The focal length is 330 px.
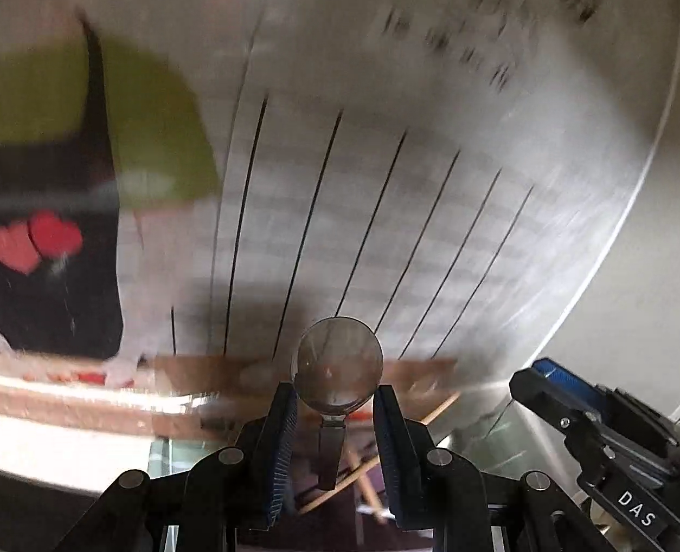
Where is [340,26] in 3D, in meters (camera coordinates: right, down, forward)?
(0.001, -0.129, 0.136)

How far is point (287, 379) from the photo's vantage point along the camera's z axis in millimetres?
279

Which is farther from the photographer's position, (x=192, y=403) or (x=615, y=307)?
(x=615, y=307)

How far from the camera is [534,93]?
0.177 metres

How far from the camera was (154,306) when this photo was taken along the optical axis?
20.3cm

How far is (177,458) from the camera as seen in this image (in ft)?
0.841

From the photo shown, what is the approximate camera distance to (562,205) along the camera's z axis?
0.245m

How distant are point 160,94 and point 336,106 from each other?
3.64 inches

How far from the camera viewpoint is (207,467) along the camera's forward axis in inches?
2.60

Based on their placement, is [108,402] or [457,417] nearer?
[108,402]

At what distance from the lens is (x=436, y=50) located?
152 millimetres

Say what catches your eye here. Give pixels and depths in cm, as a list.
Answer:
- round-bowled metal spoon [339,368]: 12.2 cm

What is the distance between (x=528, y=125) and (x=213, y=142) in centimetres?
20.5

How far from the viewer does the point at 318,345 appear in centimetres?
12.7

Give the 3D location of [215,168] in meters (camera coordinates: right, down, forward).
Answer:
(-0.067, -0.059, 0.165)

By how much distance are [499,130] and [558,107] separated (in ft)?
0.210

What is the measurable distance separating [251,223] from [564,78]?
0.247 m
